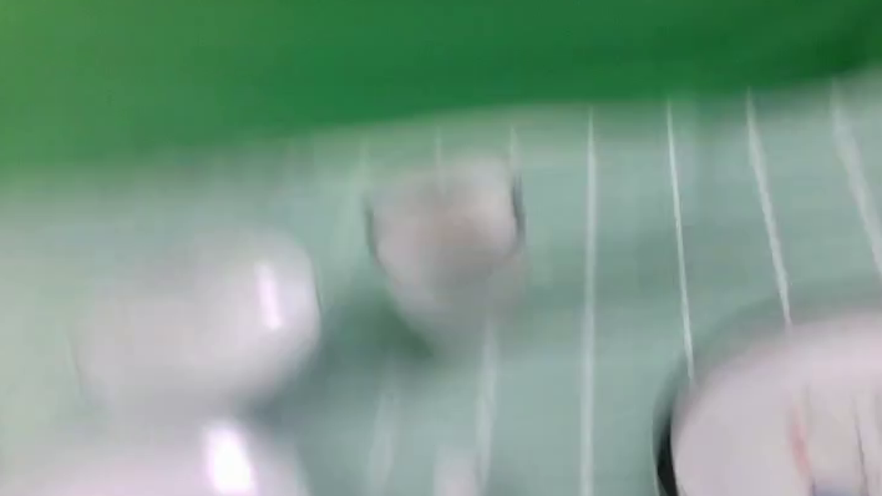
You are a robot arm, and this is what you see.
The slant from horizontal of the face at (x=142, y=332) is 2°.
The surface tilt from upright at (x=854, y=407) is 90°.
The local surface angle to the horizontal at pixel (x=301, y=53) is 85°.
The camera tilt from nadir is 51°.
